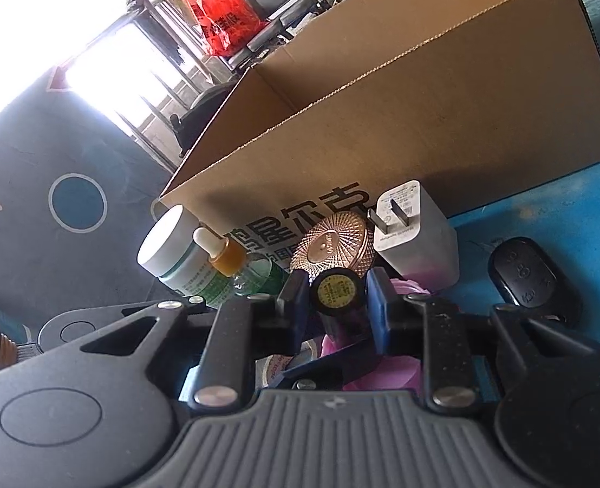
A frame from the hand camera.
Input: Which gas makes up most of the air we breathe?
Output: Nitrogen
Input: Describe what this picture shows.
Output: A dark gripper reaches toward a cluster of small items, including a dropper bottle, a white plug adapter and a black key fob, in front of an open cardboard box on a blue surface.
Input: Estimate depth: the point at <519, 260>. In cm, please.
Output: about 17.9 cm
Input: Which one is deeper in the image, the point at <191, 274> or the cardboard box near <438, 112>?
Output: the point at <191, 274>
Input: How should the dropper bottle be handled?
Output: Hold it gently around its glass body and keep it upright so it doesn't spill or break.
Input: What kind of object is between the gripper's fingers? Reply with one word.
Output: Tube
